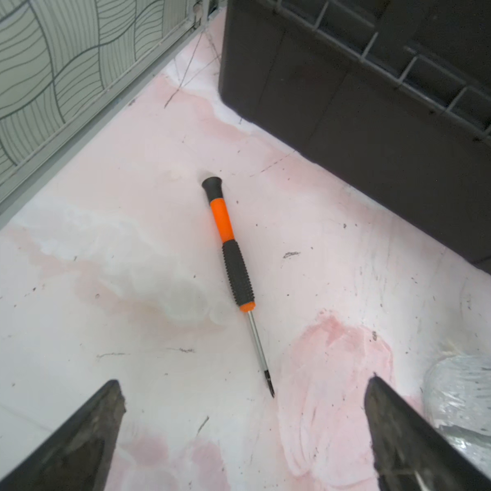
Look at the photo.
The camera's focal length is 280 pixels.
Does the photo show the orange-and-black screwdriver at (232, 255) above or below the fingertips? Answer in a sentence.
In the photo, the orange-and-black screwdriver at (232, 255) is above the fingertips.

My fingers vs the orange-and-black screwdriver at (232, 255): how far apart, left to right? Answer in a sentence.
It's 0.8cm to the left.

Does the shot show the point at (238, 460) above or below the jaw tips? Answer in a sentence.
In the shot, the point at (238, 460) is below the jaw tips.

